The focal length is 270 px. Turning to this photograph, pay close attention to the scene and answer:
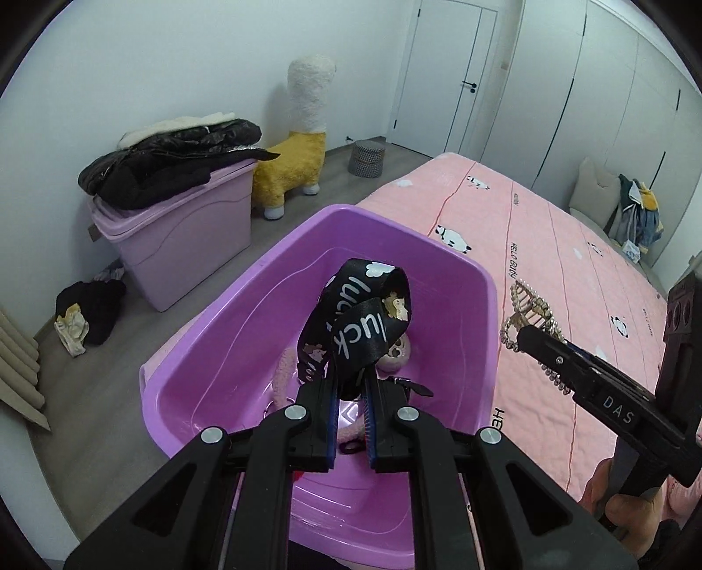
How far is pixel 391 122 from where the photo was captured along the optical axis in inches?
104.49

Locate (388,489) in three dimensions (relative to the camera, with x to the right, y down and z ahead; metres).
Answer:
(0.043, 0.228, 0.250)

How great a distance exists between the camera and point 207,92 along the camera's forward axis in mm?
939

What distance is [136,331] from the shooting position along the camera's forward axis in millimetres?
845

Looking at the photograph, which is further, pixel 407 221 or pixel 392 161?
pixel 392 161

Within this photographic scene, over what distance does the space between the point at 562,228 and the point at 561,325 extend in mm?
767

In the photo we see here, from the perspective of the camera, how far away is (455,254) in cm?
34.0

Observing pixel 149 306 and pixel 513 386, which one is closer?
pixel 513 386

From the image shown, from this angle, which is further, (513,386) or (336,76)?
(336,76)

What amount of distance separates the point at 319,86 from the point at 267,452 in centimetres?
162.1

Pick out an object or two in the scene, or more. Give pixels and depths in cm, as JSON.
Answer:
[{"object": "black printed ribbon strap", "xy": [364, 325], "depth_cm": 9.6}, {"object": "pink panda bedspread", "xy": [571, 263], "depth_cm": 78.8}, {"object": "yellow alpaca toy", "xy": [299, 167], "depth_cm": 138.0}, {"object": "lilac lidded box", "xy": [176, 233], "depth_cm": 79.4}, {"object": "purple bin", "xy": [211, 320], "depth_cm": 20.0}]

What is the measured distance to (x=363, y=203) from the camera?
771mm

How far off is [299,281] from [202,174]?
702mm

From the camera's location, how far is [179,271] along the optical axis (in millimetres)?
908

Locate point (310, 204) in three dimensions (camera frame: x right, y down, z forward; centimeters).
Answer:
(-25.4, -54.6, 159.0)

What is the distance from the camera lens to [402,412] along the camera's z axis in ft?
0.258

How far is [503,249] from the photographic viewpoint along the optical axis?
2.378 feet

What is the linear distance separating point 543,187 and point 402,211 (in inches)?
73.95
